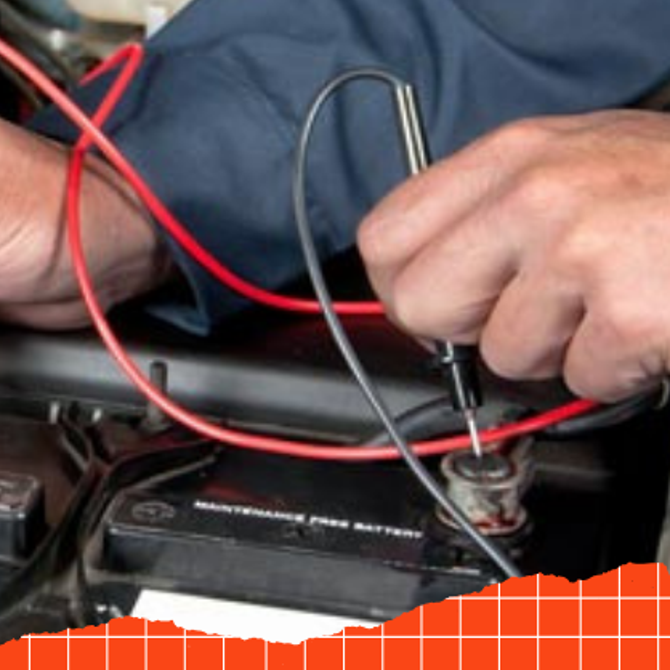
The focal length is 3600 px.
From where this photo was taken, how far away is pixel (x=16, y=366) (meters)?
1.35 m
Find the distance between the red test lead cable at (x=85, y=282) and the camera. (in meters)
1.34 m
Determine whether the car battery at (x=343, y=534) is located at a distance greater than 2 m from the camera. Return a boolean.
False
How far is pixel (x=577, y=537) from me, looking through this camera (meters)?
1.22 m
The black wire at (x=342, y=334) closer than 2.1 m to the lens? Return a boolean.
True
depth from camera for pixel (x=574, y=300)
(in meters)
1.21 m
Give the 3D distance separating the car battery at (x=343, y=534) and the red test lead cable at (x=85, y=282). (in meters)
0.18 m
